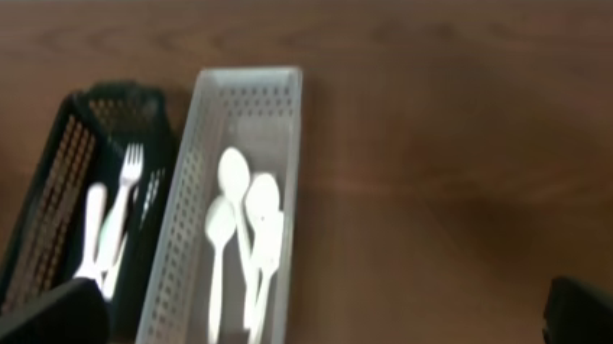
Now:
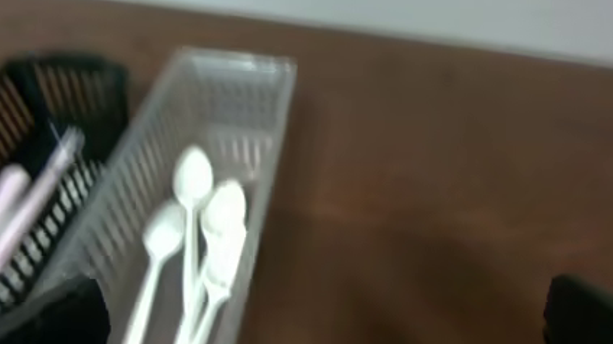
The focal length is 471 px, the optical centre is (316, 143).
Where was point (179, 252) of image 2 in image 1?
[234, 237]
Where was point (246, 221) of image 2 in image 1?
[281, 207]
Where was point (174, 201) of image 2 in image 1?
[222, 198]
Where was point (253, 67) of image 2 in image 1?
[265, 72]
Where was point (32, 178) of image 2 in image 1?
[110, 192]
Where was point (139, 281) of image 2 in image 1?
[210, 265]
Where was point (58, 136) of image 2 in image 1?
[122, 153]
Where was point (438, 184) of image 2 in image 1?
[437, 147]
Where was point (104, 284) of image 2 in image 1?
[184, 272]
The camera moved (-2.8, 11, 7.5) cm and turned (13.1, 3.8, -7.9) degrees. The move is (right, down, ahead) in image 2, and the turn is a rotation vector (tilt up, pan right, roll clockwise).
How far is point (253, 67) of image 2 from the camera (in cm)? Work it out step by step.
Same point in image 1: (265, 72)
Lens distortion: small
With the camera's turn undone = (265, 72) rotated by (-13.1, -3.8, 7.9) degrees = (237, 171)
Parallax in y = 171 − 67 = 104 px
Pixels from centre = 171 − 143 = 28 px
Depth = (focal length × move down − pixels from centre × move ahead) ÷ parallax = (471 × 11 − 28 × 7.5) ÷ 104 = (5181 − 210) ÷ 104 = 4971 ÷ 104 = 47.8 cm
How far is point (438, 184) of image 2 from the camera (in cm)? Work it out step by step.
Same point in image 1: (437, 147)
Lens distortion: small
With the camera's turn undone = (437, 147) rotated by (-13.1, -3.8, 7.9) degrees = (398, 271)
Parallax in y = 271 − 184 = 87 px
Pixels from centre = 271 − 143 = 128 px
Depth = (focal length × move down − pixels from centre × move ahead) ÷ parallax = (471 × 11 − 128 × 7.5) ÷ 87 = (5181 − 960) ÷ 87 = 4221 ÷ 87 = 48.5 cm
